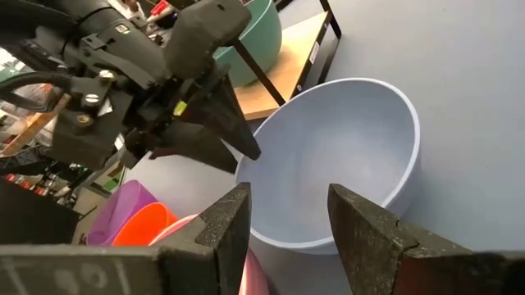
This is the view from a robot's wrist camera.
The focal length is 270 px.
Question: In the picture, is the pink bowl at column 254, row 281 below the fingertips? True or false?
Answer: true

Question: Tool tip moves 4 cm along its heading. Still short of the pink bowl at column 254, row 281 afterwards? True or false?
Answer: true

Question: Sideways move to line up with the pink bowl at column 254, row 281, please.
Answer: 1.9 cm to the left

